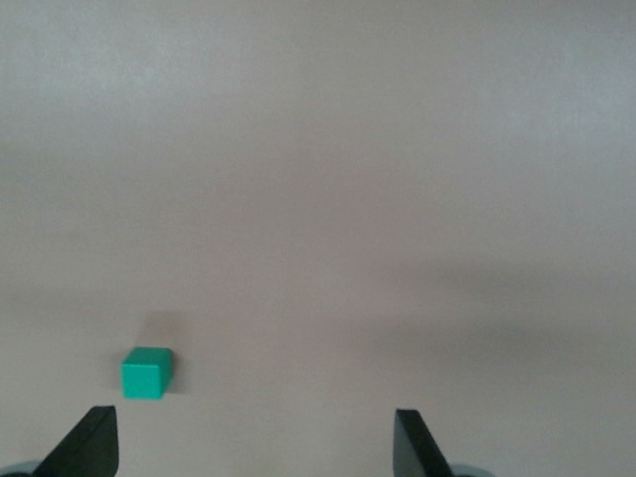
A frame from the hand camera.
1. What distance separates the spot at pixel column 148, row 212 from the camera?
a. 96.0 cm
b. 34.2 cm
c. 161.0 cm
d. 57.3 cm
d
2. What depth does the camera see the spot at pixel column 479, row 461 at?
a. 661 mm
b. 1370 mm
a
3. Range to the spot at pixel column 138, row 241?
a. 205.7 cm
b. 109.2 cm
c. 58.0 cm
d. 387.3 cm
c
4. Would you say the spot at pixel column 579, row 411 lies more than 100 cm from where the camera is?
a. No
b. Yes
a
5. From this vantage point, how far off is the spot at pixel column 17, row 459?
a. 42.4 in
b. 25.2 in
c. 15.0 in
b
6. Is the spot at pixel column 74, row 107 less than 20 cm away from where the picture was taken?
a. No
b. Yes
a
